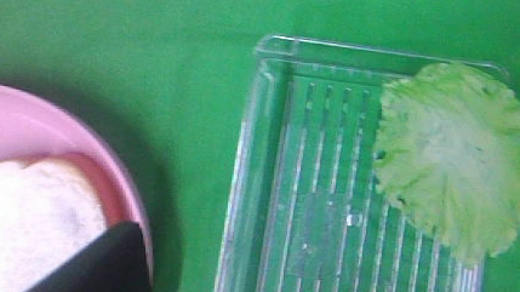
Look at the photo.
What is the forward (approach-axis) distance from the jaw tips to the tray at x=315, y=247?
20.1 cm
